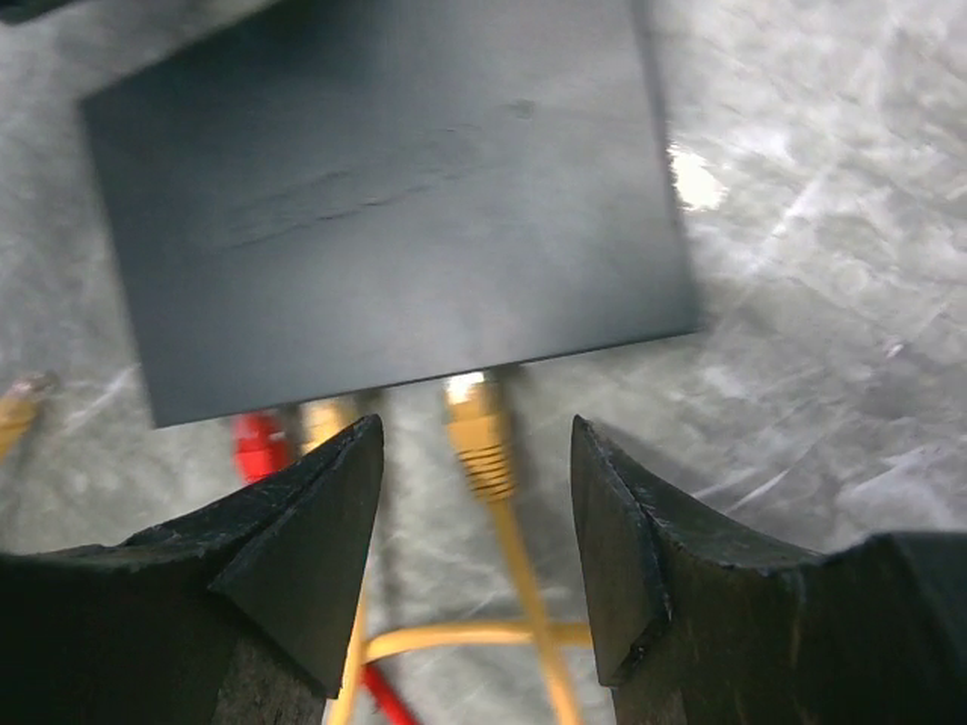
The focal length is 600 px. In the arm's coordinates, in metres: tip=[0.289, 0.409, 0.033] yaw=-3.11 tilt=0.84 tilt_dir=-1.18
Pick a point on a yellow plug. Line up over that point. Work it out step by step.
Yellow plug: at (484, 434)
Going straight down, the gripper lands at: (474, 433)
Gap right in the image ≈ 0.002 m
Gap up in the image ≈ 0.000 m
Image right, in the arm's axes = (cos(yaw), sin(yaw)) = (cos(-3.11), sin(-3.11)) = (-1.000, -0.032)
Image up, in the arm's axes = (-sin(yaw), cos(yaw)) = (0.032, -1.000)
Move = gap right × image right + gap up × image up = 0.002 × (-1.000, -0.032) + 0.000 × (0.032, -1.000) = (-0.002, 0.000) m
Goal = tip + move = (0.289, 0.409) + (-0.002, 0.000) = (0.287, 0.409) m
Length of the move = √((-0.002)² + 0.000²) = 0.002 m
Lined up to begin with (within 0.02 m)? 0.002 < 0.02, so yes
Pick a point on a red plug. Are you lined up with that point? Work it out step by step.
Red plug: at (256, 444)
Going straight down, the gripper lands at: (474, 433)
Gap right in the image ≈ -0.070 m
Gap up in the image ≈ -0.010 m
Image right, in the arm's axes = (cos(yaw), sin(yaw)) = (cos(-3.11), sin(-3.11)) = (-1.000, -0.032)
Image up, in the arm's axes = (-sin(yaw), cos(yaw)) = (0.032, -1.000)
Move = gap right × image right + gap up × image up = -0.070 × (-1.000, -0.032) + (-0.010) × (0.032, -1.000) = (0.070, 0.012) m
Goal = tip + move = (0.289, 0.409) + (0.070, 0.012) = (0.359, 0.421) m
Length of the move = √(0.070² + 0.012²) = 0.071 m
Lined up (within 0.02 m)? 0.071 ≥ 0.02, so no
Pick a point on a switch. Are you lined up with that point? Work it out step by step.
Switch: at (378, 197)
Going straight down, the gripper lands at: (474, 433)
Gap right in the image ≈ -0.020 m
Gap up in the image ≈ 0.058 m
Image right, in the arm's axes = (cos(yaw), sin(yaw)) = (cos(-3.11), sin(-3.11)) = (-1.000, -0.032)
Image up, in the arm's axes = (-sin(yaw), cos(yaw)) = (0.032, -1.000)
Move = gap right × image right + gap up × image up = -0.020 × (-1.000, -0.032) + 0.058 × (0.032, -1.000) = (0.022, -0.057) m
Goal = tip + move = (0.289, 0.409) + (0.022, -0.057) = (0.311, 0.352) m
Length of the move = √(0.022² + (-0.057)²) = 0.061 m
Lined up (within 0.02 m)? 0.061 ≥ 0.02, so no
